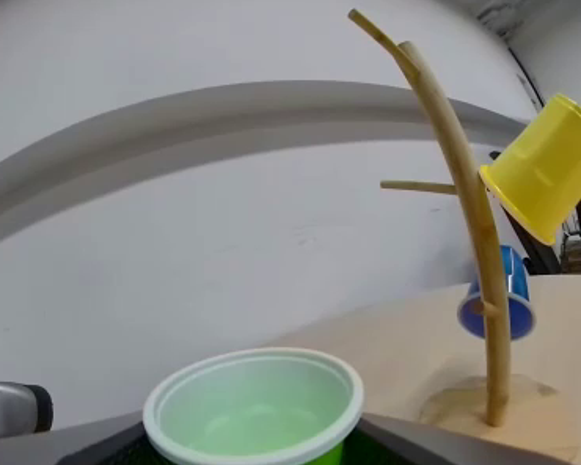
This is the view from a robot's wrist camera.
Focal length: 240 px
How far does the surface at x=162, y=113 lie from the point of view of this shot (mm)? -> 647 millimeters
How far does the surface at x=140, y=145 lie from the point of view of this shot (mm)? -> 689 millimeters
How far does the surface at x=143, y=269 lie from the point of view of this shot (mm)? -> 602 millimeters
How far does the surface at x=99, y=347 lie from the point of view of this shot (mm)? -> 496 millimeters
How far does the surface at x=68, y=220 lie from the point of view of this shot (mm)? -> 555 millimeters
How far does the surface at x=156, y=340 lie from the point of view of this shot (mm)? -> 561 millimeters
